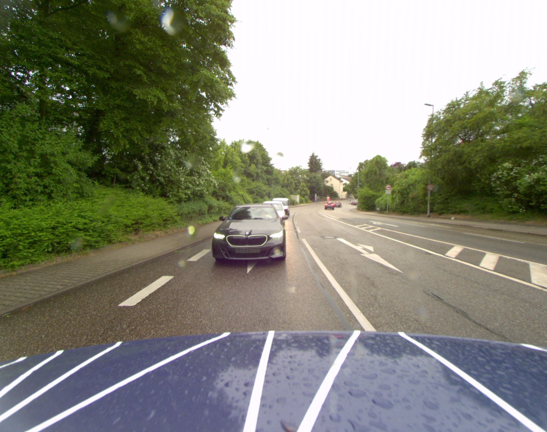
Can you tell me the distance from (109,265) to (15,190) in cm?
266

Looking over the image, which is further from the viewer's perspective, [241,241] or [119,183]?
[119,183]

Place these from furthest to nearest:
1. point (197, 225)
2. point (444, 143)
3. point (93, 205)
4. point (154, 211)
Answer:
point (444, 143) > point (197, 225) > point (154, 211) > point (93, 205)

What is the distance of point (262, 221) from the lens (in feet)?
27.8

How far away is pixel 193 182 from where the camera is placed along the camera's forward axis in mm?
14096

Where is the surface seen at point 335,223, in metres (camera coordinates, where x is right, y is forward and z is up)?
(4.49, 18.57, -0.51)

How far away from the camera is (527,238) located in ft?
38.5

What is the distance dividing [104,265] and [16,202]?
242cm

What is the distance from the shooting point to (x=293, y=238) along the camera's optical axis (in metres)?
11.2

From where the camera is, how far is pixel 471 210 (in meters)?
19.0

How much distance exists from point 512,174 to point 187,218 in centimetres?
1888

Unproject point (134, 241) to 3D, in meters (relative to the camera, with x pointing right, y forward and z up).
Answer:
(-4.90, 8.94, -0.90)

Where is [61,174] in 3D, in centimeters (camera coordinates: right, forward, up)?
(-550, 648, 108)

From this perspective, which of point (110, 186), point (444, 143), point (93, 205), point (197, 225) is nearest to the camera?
point (93, 205)

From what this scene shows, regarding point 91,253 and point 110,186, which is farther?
point 110,186

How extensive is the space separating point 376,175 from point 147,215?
45.9 metres

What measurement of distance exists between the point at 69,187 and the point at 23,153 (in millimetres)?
1228

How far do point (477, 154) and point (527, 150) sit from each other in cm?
230

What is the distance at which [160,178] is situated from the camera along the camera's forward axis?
12.2 meters

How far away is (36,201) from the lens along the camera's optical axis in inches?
246

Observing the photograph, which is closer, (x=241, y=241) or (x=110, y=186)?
(x=241, y=241)

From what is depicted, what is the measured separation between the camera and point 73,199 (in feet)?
25.6

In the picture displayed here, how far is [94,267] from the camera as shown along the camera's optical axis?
6.35 metres
